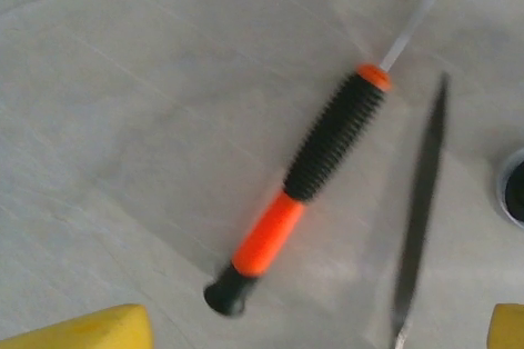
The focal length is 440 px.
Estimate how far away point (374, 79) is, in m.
0.126
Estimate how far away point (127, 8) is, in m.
0.128
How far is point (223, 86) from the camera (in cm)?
13.5
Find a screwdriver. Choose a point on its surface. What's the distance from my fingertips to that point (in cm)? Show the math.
Where the fingertips would meet: pixel (320, 328), depth ≈ 9.3 cm
Screwdriver: pixel (359, 96), depth ≈ 12.6 cm
Ahead = object depth − fingertip depth = 12.6 − 9.3 = 3.3 cm
Right of the fingertips ≈ 1.1 cm
Down from the fingertips ≈ -5.5 cm
Total distance = √(ahead² + right² + down²) = √(3.3² + 1.1² + (-5.5)²) = 6.5 cm
